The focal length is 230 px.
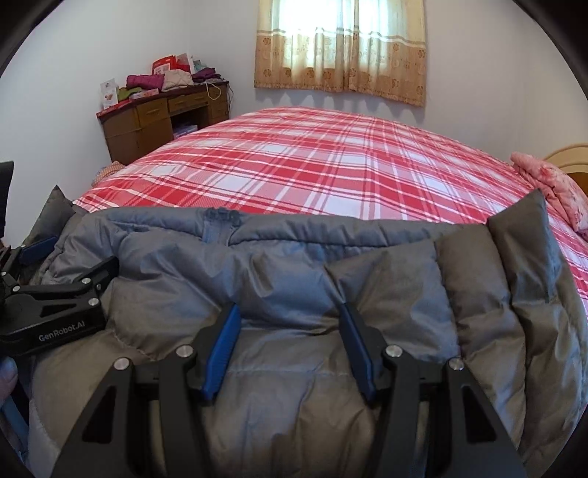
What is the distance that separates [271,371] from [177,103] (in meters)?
2.070

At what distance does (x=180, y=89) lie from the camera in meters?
1.377

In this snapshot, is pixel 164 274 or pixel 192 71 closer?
pixel 164 274

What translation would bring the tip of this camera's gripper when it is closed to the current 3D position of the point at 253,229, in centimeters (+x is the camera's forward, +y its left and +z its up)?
(0.7, 2.1, 5.0)

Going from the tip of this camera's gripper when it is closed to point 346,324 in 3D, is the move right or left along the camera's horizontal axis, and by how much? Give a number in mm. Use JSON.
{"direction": "right", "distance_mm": 24}

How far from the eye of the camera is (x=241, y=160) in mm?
393

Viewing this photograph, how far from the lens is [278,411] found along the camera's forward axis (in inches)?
2.57

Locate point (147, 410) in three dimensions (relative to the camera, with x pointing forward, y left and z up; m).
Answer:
(0.051, 0.047, -0.054)

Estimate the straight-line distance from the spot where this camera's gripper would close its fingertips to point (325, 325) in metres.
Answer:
0.035

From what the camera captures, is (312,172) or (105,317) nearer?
(105,317)

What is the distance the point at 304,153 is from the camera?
0.422 meters

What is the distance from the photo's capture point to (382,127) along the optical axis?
73.9cm

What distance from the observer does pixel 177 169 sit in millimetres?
377

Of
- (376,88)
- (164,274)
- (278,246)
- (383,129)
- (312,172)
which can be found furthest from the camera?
(376,88)

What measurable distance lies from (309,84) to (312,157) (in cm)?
182.1

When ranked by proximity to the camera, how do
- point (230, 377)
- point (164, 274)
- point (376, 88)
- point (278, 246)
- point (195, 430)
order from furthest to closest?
1. point (376, 88)
2. point (278, 246)
3. point (164, 274)
4. point (230, 377)
5. point (195, 430)

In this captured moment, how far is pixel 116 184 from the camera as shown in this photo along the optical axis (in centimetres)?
35.8

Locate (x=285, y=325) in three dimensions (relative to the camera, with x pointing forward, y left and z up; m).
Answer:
(0.100, 0.000, -0.034)

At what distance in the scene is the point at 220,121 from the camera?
6.604 feet

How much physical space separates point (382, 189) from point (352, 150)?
194 millimetres

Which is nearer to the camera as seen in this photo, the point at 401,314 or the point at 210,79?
the point at 401,314

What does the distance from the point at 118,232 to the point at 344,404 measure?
171 millimetres

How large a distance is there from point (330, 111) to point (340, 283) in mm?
1140

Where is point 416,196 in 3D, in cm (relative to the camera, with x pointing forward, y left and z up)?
(30.5, -20.5, 8.7)

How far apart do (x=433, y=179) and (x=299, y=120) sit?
563mm

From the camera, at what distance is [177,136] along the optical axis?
5.286 feet

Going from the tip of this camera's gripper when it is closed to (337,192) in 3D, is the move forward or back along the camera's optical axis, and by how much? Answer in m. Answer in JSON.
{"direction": "forward", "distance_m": 0.169}
